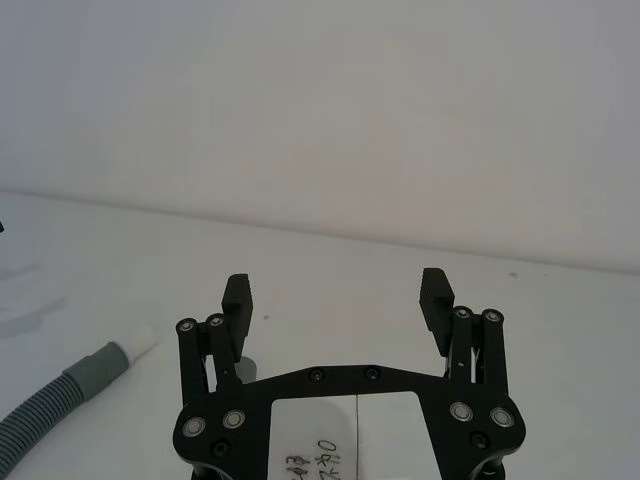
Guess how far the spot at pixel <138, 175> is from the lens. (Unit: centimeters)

Approx. 52.6 cm.

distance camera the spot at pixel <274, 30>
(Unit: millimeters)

Approx. 384 mm.

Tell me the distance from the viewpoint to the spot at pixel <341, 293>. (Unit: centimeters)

Approx. 37.0 cm.

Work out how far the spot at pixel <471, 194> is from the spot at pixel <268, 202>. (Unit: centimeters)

Approx. 23.9 cm.

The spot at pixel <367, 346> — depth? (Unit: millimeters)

Approx. 319 mm.

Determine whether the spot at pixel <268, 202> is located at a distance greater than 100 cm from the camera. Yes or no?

No.

